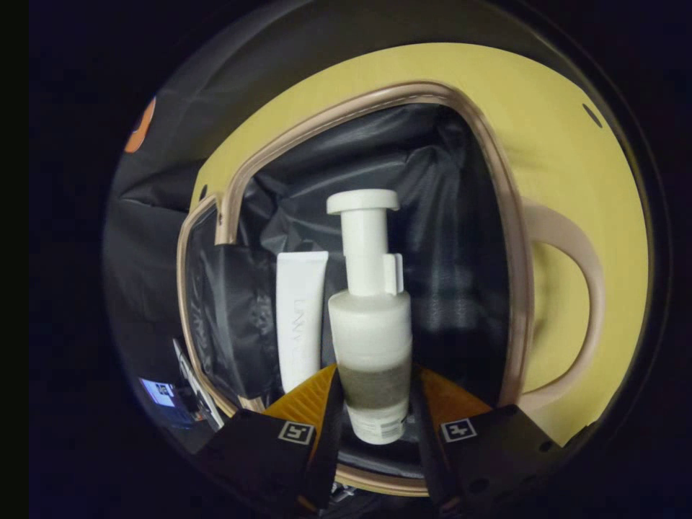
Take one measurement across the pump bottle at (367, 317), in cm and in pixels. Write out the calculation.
Real span ≈ 3.6 cm
Edge pixels: (329, 320), (410, 314)
Apparent span = √((410 - 329)² + (320 - 314)²) = 81 px
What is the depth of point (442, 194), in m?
0.155
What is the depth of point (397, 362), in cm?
10.1
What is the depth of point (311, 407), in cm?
8.8
